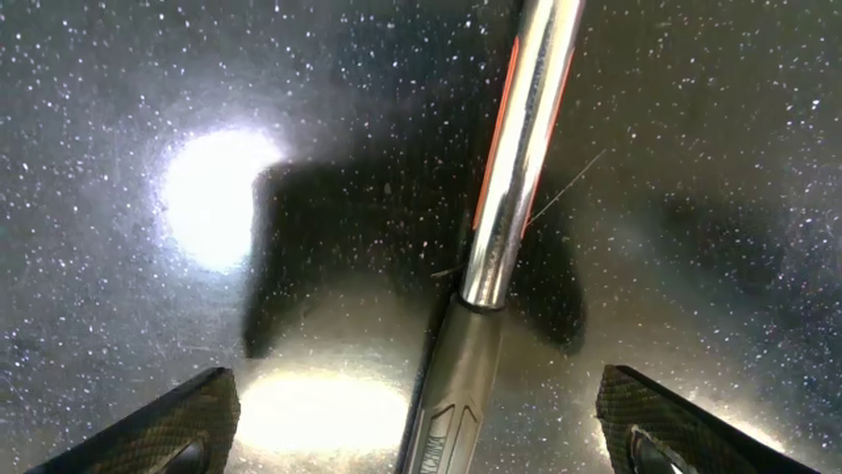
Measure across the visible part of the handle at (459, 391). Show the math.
Real span ≈ 1.4 cm
Opposite edges: (425, 383), (488, 398)
Span in the image = √((488 − 425)² + (398 − 383)²) = 65 px
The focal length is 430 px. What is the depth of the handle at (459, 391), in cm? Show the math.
Depth = focal length × real span / span in the image = 430 × 1.4 / 65 = 9.3 cm
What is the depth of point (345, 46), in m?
0.080
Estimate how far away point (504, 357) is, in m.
0.105
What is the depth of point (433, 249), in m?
0.095
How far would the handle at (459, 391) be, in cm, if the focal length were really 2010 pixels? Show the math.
Depth = focal length × real span / span in the image = 2010 × 1.4 / 65 = 43.3 cm
